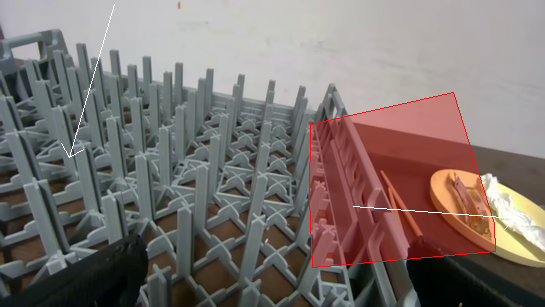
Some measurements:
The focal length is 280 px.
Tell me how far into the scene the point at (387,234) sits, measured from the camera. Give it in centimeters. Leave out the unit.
21.2
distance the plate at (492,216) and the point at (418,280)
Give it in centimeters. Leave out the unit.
42.1
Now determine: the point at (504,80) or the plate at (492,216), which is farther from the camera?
point at (504,80)
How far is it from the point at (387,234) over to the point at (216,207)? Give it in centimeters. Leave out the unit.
18.6
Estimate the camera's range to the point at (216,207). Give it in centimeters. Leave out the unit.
31.7
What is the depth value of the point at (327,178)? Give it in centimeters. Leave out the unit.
38.7
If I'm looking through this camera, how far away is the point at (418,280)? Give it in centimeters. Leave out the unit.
8.8
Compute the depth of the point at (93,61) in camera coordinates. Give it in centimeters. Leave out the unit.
43.2
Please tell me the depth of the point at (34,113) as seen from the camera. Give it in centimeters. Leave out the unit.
38.9
